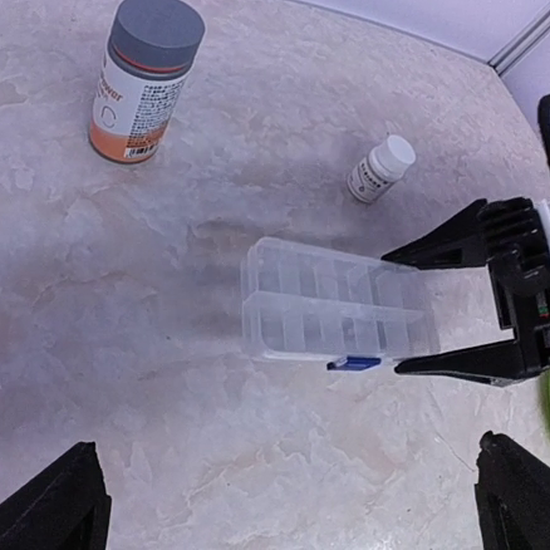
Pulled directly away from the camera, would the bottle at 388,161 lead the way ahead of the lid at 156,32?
yes
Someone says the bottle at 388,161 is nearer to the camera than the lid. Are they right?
no
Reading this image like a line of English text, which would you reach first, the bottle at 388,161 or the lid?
the lid
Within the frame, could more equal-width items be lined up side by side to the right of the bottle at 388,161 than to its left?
no
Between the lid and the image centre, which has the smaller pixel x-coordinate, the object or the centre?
the object
